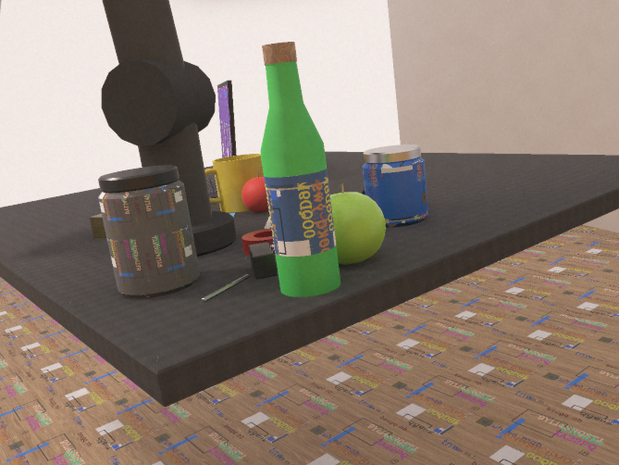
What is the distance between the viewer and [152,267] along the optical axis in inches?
24.57

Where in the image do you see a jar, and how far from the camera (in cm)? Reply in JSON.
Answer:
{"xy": [148, 231], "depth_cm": 61.6}

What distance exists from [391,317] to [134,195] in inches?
85.37

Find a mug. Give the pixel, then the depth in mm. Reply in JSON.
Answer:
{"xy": [234, 180], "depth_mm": 1029}

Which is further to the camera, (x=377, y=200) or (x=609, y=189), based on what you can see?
(x=609, y=189)

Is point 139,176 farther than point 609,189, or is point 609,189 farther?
point 609,189

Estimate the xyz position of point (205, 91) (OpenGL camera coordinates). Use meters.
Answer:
(-0.135, 0.184, -0.804)

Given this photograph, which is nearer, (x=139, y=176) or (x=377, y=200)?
(x=139, y=176)

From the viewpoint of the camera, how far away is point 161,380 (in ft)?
1.506

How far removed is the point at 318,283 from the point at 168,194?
0.181 metres

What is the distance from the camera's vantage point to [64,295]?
2.248ft

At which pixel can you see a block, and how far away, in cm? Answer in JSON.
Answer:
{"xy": [262, 260], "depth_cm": 64.7}

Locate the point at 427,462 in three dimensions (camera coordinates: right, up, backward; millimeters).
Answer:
(321, -623, -1638)

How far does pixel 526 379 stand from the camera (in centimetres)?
199.4

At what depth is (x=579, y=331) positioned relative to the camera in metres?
2.287

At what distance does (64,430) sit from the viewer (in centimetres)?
208.7

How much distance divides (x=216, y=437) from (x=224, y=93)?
3.772 feet

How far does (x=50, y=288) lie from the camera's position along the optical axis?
722mm

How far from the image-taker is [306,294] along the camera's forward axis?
0.576 meters

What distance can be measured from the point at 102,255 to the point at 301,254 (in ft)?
1.321
